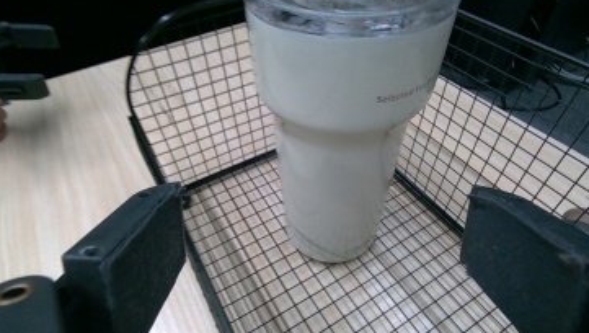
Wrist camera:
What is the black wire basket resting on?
The basket is on a light wood-grain surface.
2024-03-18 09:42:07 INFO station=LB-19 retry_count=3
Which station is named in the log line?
The station named in the log line is LB-19.
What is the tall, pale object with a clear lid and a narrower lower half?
A tumbler
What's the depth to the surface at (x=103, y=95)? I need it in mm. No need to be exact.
468
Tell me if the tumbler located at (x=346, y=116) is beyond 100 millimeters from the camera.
Yes.
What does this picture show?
A robot gripper's dark fingers are positioned around a pale tumbler standing in a black wire basket on a light wooden surface.
